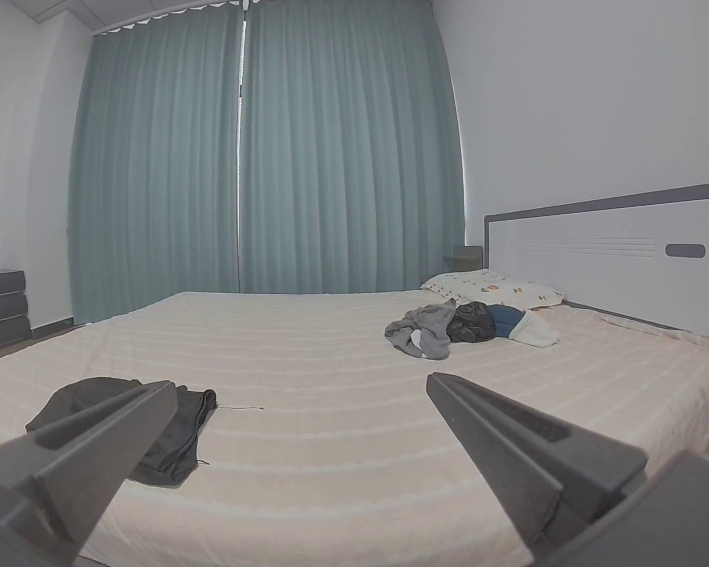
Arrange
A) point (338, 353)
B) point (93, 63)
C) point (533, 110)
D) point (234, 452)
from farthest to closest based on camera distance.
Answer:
point (93, 63) → point (533, 110) → point (338, 353) → point (234, 452)

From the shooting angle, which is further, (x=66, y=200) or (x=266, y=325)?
(x=66, y=200)

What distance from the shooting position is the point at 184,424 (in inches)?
15.25

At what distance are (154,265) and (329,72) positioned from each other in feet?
6.594

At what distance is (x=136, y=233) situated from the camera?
5.572 ft

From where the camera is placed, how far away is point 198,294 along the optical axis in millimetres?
1502

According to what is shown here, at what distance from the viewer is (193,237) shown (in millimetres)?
1765

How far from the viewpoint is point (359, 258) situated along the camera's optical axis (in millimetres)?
1956

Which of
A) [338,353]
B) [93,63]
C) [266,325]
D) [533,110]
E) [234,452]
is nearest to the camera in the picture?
[234,452]

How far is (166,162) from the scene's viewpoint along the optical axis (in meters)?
1.643

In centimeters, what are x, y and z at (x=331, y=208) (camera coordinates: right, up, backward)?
(-15.1, 51.9, -186.9)

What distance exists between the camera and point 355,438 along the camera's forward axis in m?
0.429

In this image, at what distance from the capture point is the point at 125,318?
2.948ft

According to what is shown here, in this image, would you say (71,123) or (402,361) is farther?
(71,123)

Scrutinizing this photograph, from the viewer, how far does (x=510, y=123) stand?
1.358m

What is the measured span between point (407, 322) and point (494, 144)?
138.0 cm

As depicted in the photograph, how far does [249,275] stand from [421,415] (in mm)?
1637

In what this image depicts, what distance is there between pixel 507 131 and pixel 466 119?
50.1cm

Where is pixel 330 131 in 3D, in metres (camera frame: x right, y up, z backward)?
(-0.140, 1.066, -1.781)

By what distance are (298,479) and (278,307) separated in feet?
3.323

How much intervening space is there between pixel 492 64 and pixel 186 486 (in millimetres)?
2197

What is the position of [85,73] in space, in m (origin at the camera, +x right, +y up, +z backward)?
(-2.452, 1.936, -1.322)

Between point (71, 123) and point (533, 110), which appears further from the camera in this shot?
point (71, 123)
